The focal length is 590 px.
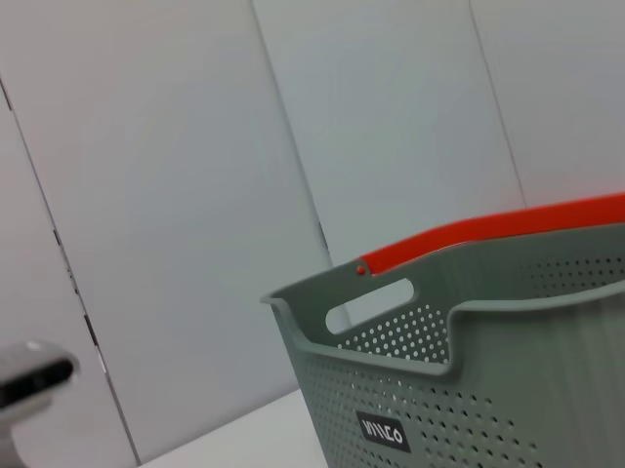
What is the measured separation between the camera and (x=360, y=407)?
0.417 m

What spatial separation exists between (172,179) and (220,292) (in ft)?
0.593

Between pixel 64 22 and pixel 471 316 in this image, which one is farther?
pixel 64 22

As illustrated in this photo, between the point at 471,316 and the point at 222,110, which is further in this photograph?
the point at 222,110

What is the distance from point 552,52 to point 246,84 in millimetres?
510

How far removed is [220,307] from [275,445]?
23.7cm

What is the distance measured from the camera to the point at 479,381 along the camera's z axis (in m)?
0.301

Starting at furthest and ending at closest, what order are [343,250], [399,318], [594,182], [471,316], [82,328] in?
[343,250], [82,328], [399,318], [594,182], [471,316]

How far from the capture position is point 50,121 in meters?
0.802

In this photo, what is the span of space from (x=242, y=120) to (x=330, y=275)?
1.334 ft

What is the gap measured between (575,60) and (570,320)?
33.6 cm

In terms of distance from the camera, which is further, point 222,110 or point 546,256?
point 222,110

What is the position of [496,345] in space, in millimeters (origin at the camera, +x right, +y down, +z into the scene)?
(84, 51, 281)

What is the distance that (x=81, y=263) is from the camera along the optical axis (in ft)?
2.651

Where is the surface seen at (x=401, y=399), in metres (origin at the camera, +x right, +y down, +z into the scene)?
(0.051, 0.100, 0.366)

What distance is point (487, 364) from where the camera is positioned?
11.45 inches

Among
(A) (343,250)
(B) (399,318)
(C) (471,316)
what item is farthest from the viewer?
(A) (343,250)

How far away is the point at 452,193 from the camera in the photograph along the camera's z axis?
68.2cm

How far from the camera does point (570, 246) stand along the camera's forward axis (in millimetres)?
536

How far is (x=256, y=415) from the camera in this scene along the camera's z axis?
2.780 feet

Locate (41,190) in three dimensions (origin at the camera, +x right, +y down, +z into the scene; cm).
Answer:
(-36.9, -6.2, 79.5)

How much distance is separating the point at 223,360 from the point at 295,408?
13.1 cm

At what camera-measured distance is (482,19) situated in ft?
1.905
